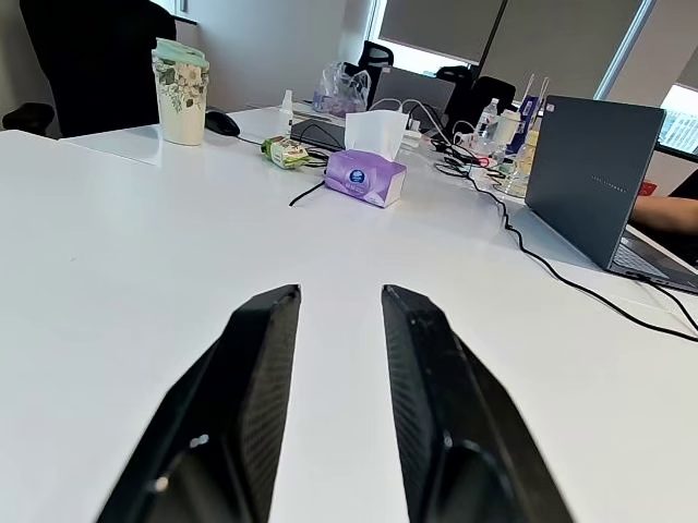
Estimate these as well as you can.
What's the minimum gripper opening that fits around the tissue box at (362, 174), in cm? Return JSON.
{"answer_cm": 7.7}
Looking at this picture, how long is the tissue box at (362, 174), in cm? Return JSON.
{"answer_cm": 13.9}
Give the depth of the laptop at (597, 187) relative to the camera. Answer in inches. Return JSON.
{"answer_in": 21.5}
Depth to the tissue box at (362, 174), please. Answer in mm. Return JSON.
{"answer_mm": 561}
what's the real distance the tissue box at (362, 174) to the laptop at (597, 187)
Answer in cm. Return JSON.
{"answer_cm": 38.8}
